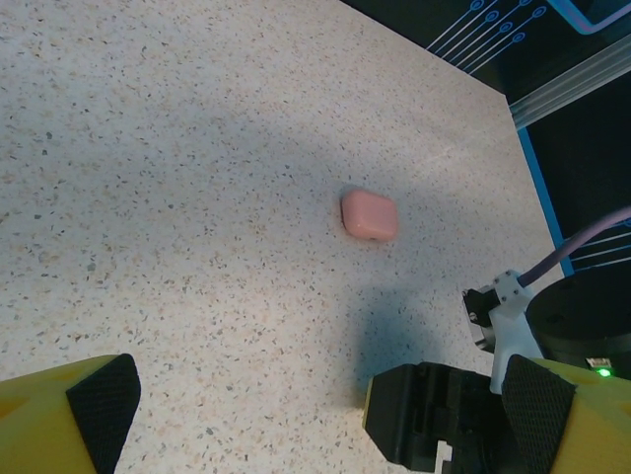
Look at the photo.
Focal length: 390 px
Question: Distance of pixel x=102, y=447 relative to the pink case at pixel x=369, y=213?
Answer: Approximately 28.5 cm.

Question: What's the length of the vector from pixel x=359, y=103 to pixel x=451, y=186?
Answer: Approximately 15.9 cm.

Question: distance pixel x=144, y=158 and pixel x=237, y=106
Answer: Approximately 9.8 cm.

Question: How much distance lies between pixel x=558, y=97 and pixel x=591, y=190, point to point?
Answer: Approximately 17.3 cm.

